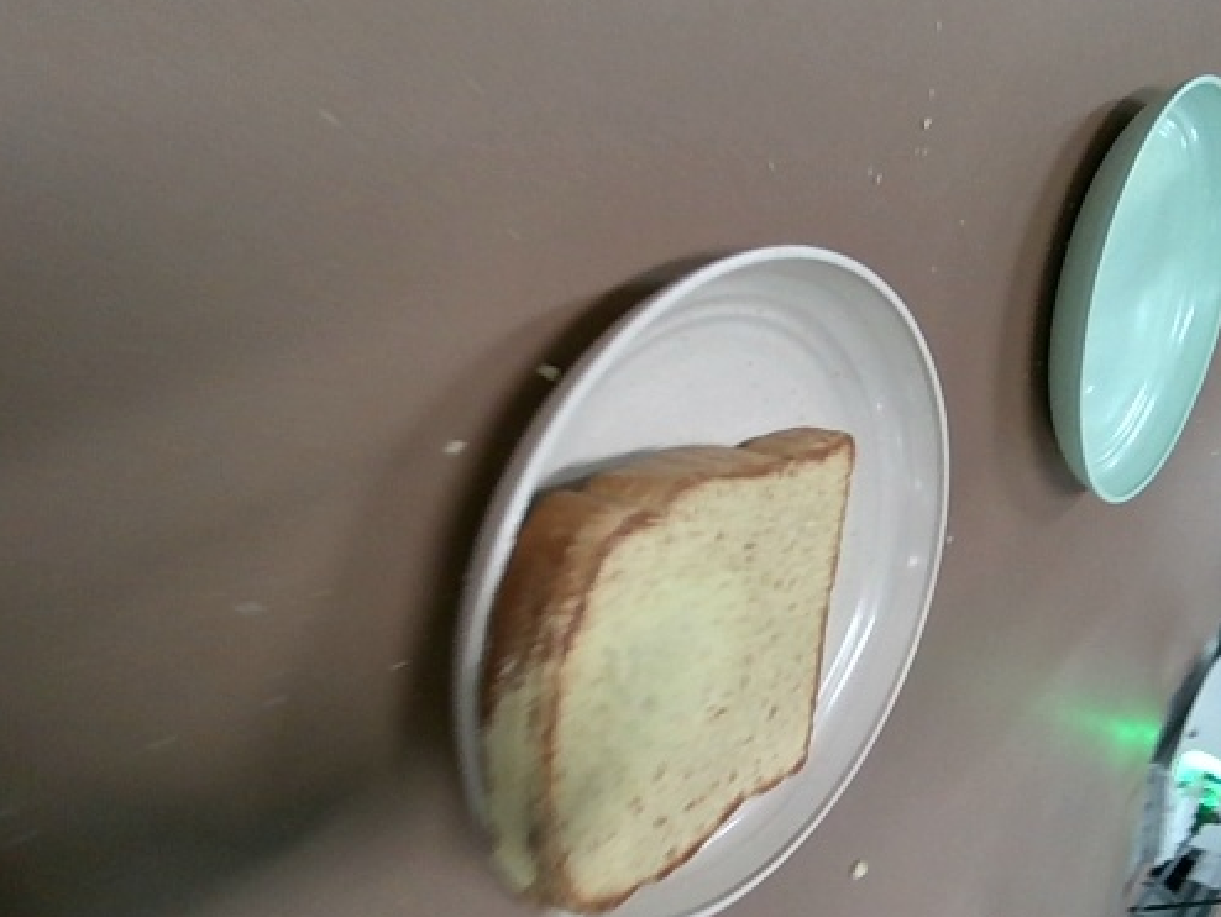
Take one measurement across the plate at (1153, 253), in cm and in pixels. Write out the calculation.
Real size ≈ 19.2 cm
Edges: (1090, 485), (1201, 78)
Size in pixels = √((1201 − 1090)² + (485 − 78)²) = 422 px
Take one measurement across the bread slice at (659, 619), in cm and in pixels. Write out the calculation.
Real size ≈ 11.9 cm
Edges: (615, 906), (686, 447)
Size in pixels = √((686 − 615)² + (906 − 447)²) = 464 px
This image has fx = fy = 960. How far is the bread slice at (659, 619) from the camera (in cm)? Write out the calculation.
Distance = focal length × real size / size in pixels = 960 × 11.9 / 464 = 24.6 cm
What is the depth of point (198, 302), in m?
0.166
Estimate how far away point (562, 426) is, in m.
0.211
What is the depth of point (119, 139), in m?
0.151
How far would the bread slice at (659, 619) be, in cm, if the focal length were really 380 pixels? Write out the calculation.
Distance = focal length × real size / size in pixels = 380 × 11.9 / 464 = 9.7 cm
